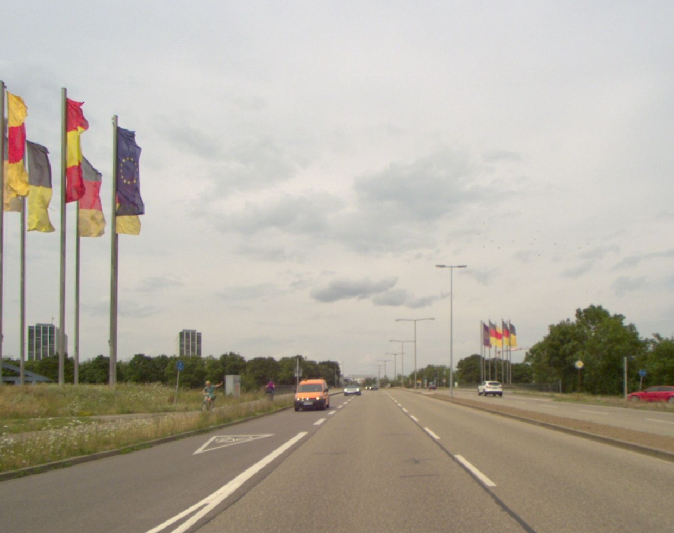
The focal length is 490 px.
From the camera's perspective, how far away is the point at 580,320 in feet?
182

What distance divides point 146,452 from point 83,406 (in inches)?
608

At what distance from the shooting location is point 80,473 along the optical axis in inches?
392

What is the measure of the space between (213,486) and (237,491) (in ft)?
1.56

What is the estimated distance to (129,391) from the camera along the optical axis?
31.3 meters

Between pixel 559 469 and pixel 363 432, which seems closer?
pixel 559 469

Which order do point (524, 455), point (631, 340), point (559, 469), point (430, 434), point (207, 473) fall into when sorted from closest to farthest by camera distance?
point (559, 469)
point (207, 473)
point (524, 455)
point (430, 434)
point (631, 340)

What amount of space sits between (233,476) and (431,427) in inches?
390

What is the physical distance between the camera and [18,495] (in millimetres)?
7980

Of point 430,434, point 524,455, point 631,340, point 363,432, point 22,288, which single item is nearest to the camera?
point 524,455

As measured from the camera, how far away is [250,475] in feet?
28.3

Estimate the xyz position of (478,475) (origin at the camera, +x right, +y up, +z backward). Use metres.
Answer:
(2.47, -3.59, -7.97)

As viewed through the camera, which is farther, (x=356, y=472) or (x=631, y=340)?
(x=631, y=340)

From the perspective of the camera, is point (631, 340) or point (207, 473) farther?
point (631, 340)

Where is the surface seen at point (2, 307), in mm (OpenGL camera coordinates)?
(-20437, -2674, -31373)

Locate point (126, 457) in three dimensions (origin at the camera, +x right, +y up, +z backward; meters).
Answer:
(-5.34, -4.78, -11.94)

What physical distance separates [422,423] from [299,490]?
12376mm

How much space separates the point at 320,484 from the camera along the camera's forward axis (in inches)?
296

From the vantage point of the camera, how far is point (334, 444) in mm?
12501

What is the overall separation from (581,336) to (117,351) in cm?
4547

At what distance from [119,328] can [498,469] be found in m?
35.3

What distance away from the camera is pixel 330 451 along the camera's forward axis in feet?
36.9

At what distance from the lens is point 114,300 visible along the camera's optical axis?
3488cm
